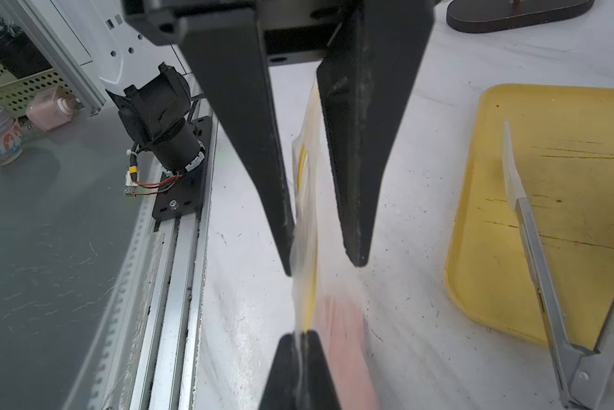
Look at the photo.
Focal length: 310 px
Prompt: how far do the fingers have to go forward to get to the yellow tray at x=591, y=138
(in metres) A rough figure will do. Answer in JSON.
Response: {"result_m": 0.26}

